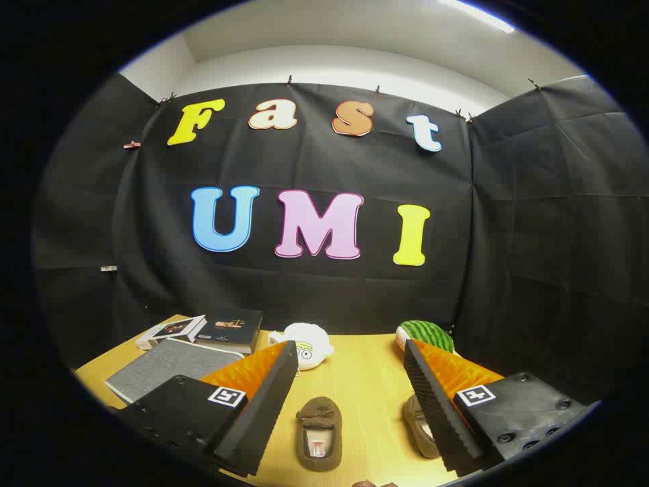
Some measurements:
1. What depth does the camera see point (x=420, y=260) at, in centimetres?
94.9 centimetres
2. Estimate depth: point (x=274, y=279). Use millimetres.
886 millimetres
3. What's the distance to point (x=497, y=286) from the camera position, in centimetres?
76.3 centimetres
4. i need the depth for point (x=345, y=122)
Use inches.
35.6 inches
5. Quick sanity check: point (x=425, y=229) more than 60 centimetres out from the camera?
yes
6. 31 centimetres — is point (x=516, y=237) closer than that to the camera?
no
